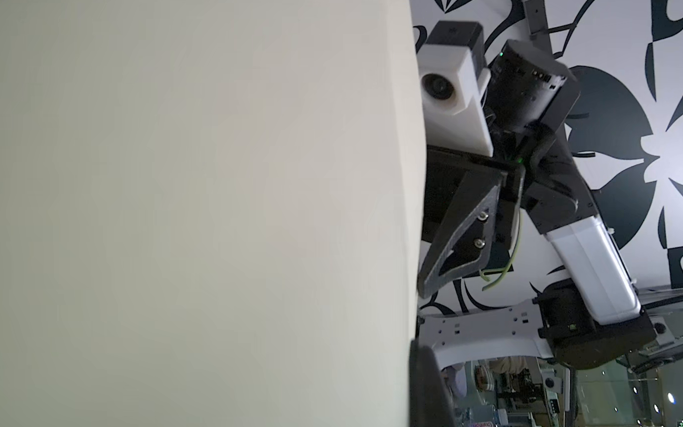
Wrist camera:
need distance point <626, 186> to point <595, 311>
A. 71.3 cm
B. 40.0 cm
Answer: B
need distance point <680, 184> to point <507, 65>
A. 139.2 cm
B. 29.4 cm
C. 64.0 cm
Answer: C
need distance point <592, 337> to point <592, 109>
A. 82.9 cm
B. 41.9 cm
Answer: B
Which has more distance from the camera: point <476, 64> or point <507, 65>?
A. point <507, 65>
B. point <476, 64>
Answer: A
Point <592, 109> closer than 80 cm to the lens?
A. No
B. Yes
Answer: B
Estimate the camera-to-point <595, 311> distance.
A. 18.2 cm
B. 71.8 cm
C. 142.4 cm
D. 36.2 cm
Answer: D
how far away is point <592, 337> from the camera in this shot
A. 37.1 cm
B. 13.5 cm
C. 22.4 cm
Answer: A
